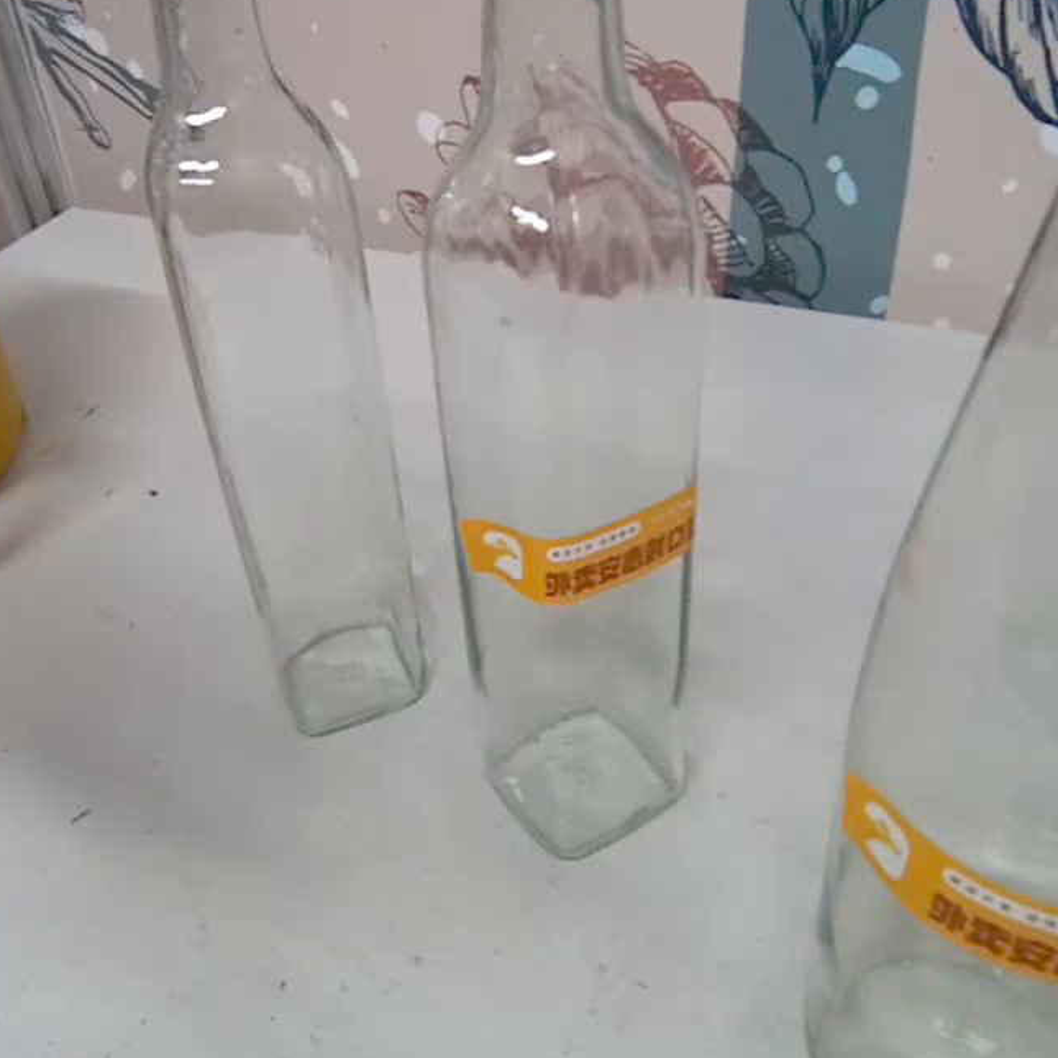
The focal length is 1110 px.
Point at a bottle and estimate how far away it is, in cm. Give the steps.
Position in the image: (566, 238)
Opposite edges: (426, 289), (700, 260)
Size in the image = √((700 - 426)² + (289 - 260)²) = 276 px
Actual size ≈ 6.3 cm
Depth = focal length · actual size / size in the image = 1110 · 6.3 / 276 = 25.3 cm
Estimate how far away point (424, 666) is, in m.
0.416
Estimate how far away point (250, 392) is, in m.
0.331
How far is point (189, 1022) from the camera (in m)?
0.335
